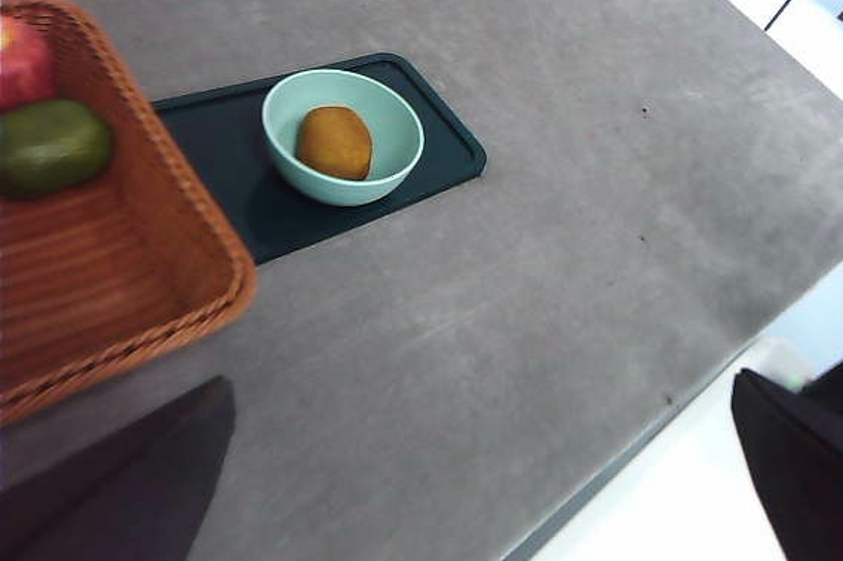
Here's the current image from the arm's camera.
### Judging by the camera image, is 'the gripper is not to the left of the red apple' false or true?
true

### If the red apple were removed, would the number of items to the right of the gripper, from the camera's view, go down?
no

